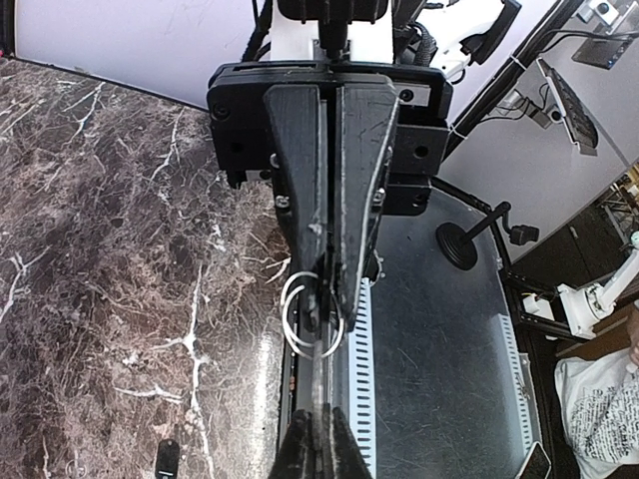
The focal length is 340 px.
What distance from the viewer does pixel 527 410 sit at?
20.11 inches

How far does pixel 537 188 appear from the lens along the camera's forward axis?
3.231ft

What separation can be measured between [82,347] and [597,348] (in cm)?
124.3

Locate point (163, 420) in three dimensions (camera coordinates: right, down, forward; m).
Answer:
(-0.149, 0.181, 0.291)

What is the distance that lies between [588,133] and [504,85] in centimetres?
26.2

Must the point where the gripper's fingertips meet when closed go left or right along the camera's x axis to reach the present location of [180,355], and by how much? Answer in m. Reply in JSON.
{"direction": "left", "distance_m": 0.144}

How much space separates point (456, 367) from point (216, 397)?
377mm

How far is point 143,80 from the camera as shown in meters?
0.599

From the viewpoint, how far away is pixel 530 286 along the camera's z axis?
71.4cm

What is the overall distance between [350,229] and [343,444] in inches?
2.19

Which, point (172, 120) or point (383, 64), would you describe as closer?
point (383, 64)

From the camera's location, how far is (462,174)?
92.3 centimetres

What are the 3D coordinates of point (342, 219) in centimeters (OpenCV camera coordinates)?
(0.9, -0.6, 9.3)

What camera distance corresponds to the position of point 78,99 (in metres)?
0.465

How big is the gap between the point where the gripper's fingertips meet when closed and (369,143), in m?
0.086

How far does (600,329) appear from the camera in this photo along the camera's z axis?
721 millimetres

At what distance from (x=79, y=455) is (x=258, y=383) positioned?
0.212 metres

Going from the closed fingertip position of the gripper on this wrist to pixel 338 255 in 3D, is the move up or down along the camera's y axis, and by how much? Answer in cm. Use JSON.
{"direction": "up", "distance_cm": 5.0}

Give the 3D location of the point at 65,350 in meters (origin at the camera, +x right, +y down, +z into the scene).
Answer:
(-0.255, 0.114, 0.280)

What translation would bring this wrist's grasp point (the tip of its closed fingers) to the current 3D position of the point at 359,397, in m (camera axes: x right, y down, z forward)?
(0.058, 0.143, 0.306)

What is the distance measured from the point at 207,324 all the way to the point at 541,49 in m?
0.721

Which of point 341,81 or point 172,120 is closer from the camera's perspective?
point 341,81

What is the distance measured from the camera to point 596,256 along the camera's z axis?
339.2 centimetres

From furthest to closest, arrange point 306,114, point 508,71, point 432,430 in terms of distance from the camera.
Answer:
point 508,71
point 432,430
point 306,114

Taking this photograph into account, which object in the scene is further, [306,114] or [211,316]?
[211,316]

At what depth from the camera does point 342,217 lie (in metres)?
0.093

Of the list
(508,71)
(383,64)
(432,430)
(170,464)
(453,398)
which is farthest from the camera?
(508,71)
